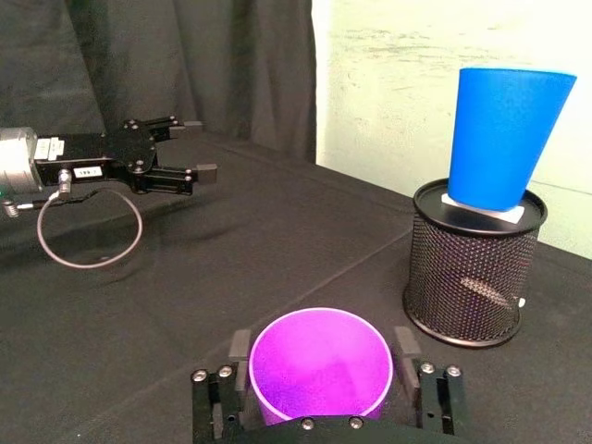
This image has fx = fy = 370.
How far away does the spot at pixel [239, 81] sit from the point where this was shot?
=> 84.3 cm
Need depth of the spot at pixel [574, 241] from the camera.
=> 61.8 cm
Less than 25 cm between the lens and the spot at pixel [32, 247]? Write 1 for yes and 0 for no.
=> 0
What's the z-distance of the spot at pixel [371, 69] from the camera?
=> 80.8 cm
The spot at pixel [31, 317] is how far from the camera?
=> 30.9 cm
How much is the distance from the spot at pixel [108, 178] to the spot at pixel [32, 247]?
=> 16.5 cm
